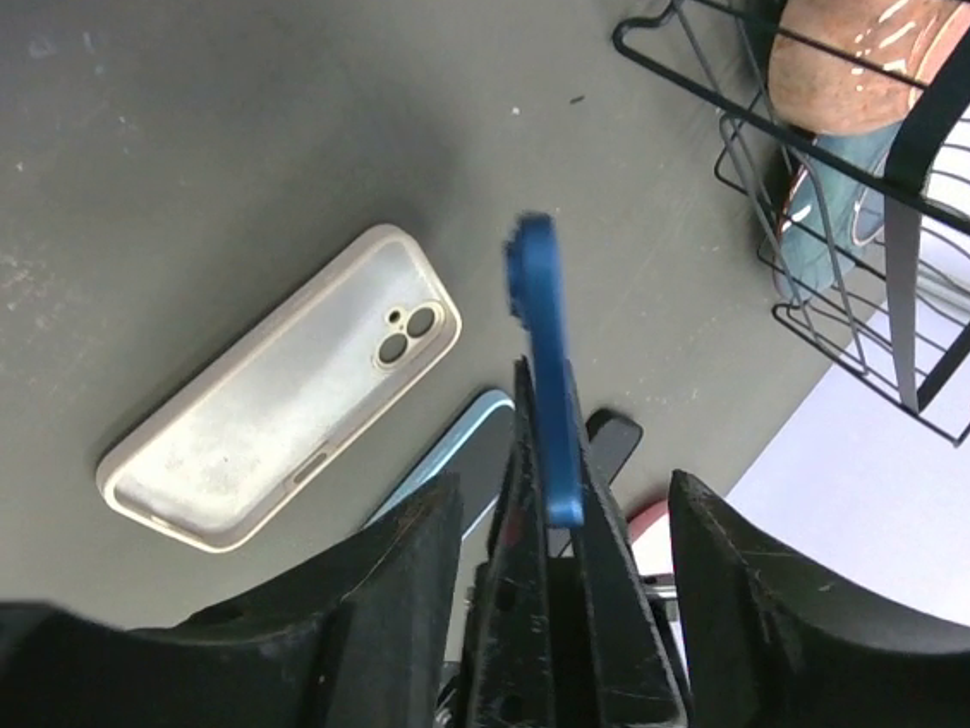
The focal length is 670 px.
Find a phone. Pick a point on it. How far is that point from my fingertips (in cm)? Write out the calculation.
Where the fingertips would meet: pixel (562, 487), depth: about 14.9 cm
Phone: pixel (224, 455), depth: about 27.3 cm
Ahead = object depth - fingertip depth = 27.3 - 14.9 = 12.4 cm
Right of the fingertips: about -13.7 cm
Down from the fingertips: about 0.3 cm
Total distance = sqrt(ahead^2 + right^2 + down^2) = sqrt(12.4^2 + (-13.7)^2 + 0.3^2) = 18.5 cm
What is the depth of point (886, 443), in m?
0.894
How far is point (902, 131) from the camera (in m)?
0.216
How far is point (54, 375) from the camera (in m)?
0.212
